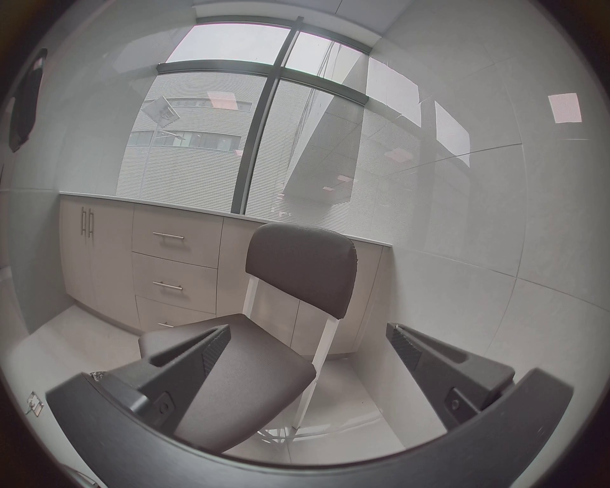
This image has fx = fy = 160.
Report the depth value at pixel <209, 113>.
0.869 metres.
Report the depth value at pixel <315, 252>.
0.419 metres.
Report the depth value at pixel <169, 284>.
0.598 metres.
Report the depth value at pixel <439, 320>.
0.451 metres.
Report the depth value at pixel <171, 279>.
0.597 metres.
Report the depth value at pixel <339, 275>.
0.375 metres.
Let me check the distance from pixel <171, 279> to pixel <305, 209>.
0.908 metres.
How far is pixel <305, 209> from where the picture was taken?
1.148 metres.
